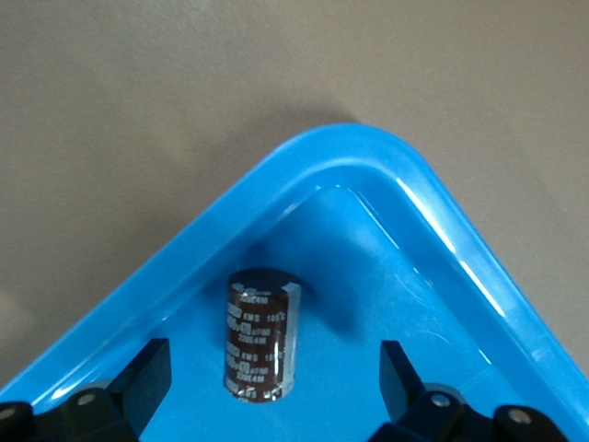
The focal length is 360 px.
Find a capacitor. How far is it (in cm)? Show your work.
Position in the image: (264, 295)
Edge pixels: (259, 402), (265, 267)
Size in the image = √((265 − 259)² + (402 − 267)²) = 135 px
Real size ≈ 5.2 cm
Depth = focal length × real size / size in the image = 360 × 5.2 / 135 = 13.9 cm
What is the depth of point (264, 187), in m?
0.117
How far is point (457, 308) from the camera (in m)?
0.154
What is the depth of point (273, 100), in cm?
14.1
